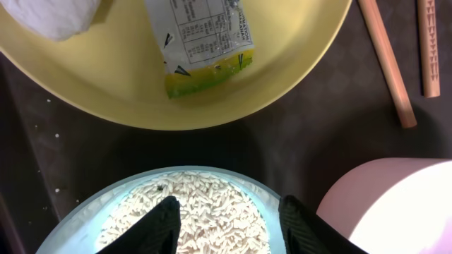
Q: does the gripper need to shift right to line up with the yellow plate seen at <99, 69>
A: No.
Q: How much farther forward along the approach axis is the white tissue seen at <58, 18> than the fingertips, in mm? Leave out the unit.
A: 42
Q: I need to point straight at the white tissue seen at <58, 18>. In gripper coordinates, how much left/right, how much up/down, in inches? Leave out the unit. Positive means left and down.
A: 2.9, -2.8
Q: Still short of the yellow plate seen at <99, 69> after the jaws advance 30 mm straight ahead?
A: Yes.
